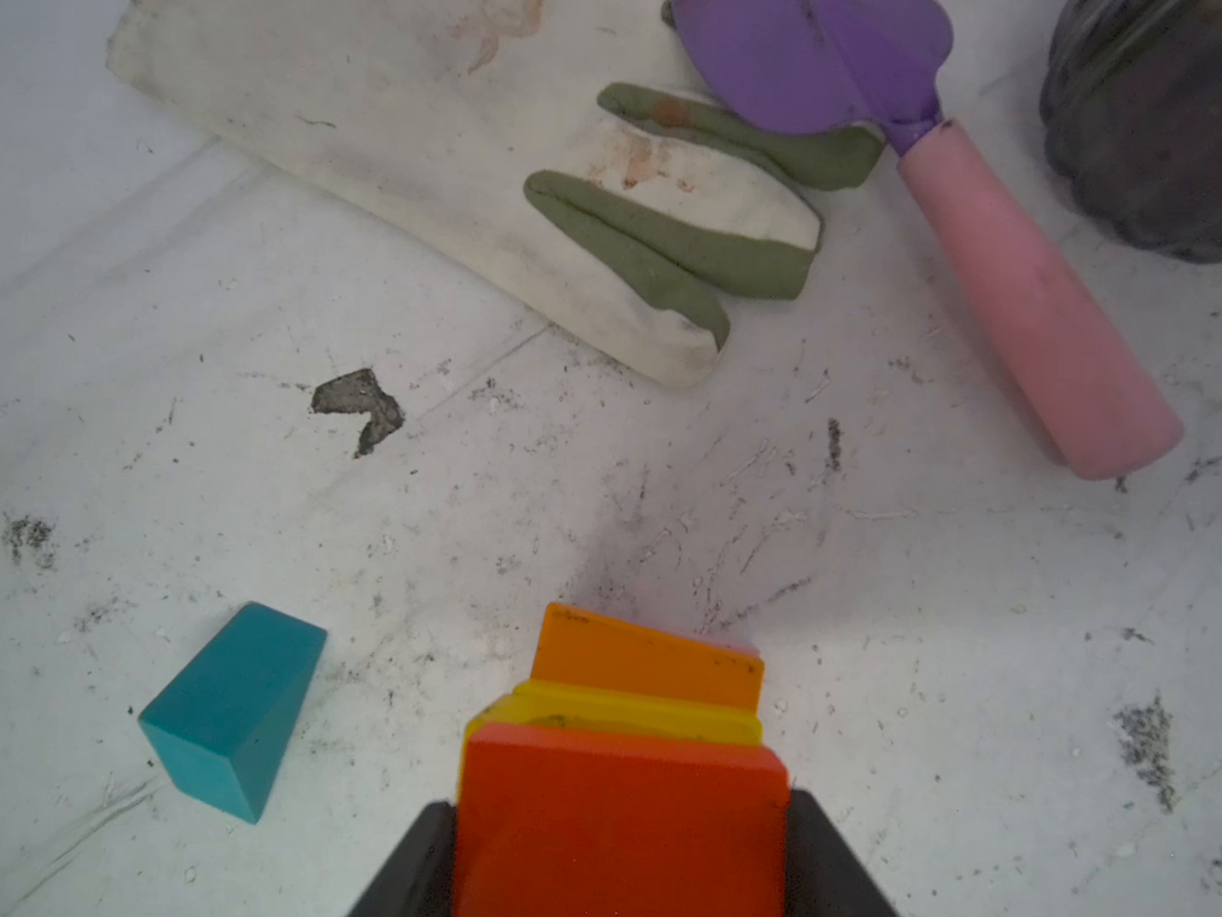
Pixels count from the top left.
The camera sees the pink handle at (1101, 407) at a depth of 15 cm.
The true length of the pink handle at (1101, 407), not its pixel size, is 10 cm.
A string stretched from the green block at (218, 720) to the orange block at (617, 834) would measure 13 cm.
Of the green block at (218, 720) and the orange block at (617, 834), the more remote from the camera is the green block.
